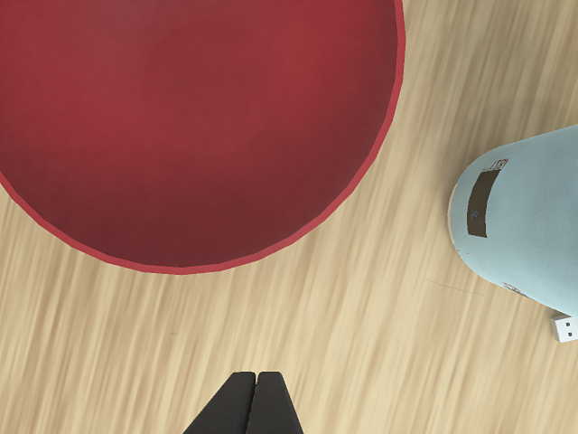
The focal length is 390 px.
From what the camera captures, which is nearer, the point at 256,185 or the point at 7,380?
the point at 256,185

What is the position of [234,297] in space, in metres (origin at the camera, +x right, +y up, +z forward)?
(-0.030, -0.044, 0.212)

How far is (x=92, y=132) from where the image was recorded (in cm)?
19.7

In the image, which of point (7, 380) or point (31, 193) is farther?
point (7, 380)

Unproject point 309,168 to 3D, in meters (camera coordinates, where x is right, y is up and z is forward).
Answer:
(0.010, 0.023, 0.187)

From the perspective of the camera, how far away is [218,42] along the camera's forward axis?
0.204 m

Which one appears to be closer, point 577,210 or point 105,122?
point 577,210

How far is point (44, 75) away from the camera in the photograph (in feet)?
0.606

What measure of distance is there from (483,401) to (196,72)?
0.231m

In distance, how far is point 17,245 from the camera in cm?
21.6

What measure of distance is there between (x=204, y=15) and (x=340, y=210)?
12.3 centimetres

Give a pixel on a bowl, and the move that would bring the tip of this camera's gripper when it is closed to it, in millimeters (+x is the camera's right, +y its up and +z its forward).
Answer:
(192, 121), offset (-42, 93, 103)

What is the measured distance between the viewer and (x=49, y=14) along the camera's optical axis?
0.596ft

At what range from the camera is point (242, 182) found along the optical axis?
201mm

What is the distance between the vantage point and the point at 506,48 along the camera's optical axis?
202 mm

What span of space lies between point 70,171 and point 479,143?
0.203 metres

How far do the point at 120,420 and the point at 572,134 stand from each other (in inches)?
9.80

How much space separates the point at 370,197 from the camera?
8.17 inches
